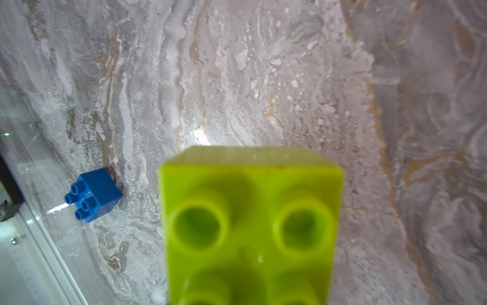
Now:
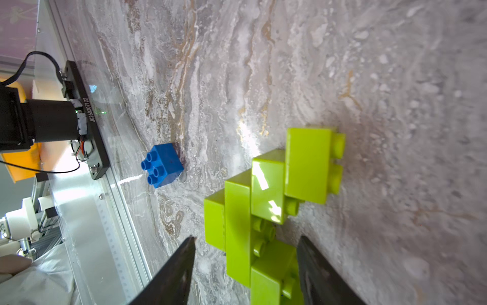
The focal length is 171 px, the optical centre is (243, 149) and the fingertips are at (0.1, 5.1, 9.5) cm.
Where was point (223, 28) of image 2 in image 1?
[150, 45]
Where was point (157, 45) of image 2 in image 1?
[72, 57]
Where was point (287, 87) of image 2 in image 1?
[219, 107]
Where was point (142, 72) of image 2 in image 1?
[57, 87]
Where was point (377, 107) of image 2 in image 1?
[294, 125]
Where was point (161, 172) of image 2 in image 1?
[92, 204]
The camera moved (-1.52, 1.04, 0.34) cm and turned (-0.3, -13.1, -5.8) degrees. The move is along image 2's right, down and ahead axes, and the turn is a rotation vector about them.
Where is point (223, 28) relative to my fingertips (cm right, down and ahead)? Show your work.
In image 1: (150, 45)
Lens distortion: small
Without the rotation = (150, 45) rotated by (0.3, 13.1, 5.8) degrees = (205, 46)
Shift in x = 205 - 223 = -18 px
Pixels from centre = 205 - 243 = -38 px
Depth = (focal length · move right - pixels from centre · move ahead) / shift = (171 · (-1.52) - (-38) · 0.34) / (-18) = (-259.92 - (-12.92)) / (-18) = -247 / (-18) = 13.7 cm
Right of the camera ≈ -1.6 cm
Down from the camera ≈ -9.0 cm
Offset = (right, down, depth) - fingertips = (-1.6, -9.0, 13.7) - (0.1, 5.1, 9.5) = (-1.7, -14.1, 4.2) cm
Between the fingers? no
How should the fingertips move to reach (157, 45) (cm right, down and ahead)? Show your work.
In image 1: (72, 57)
Lens distortion: small, but non-square pixels can throw off triangulation
Estimated depth ≈ 17.6 cm
Right of the camera ≈ -8.9 cm
Down from the camera ≈ -10.0 cm
Offset = (right, down, depth) - fingertips = (-8.9, -10.0, 17.6) - (0.1, 5.1, 9.5) = (-9.0, -15.1, 8.1) cm
Between the fingers? no
